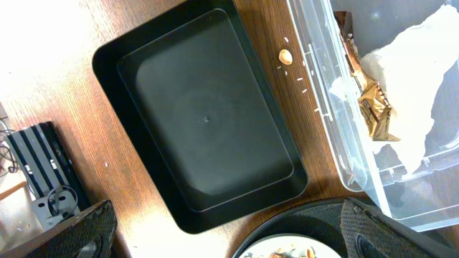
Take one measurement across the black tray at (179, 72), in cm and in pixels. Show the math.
Actual size ≈ 27.6 cm
Edge pixels: (155, 18), (241, 216)
Apparent size = √((241 − 155)² + (216 − 18)²) = 216 px
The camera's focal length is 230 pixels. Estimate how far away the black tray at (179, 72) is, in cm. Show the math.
Depth = focal length × actual size / apparent size = 230 × 27.6 / 216 = 29.4 cm
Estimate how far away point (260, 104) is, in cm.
31.7
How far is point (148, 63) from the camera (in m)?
0.313
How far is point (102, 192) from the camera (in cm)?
35.8
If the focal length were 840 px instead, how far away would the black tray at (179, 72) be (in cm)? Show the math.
Depth = focal length × actual size / apparent size = 840 × 27.6 / 216 = 107.3 cm
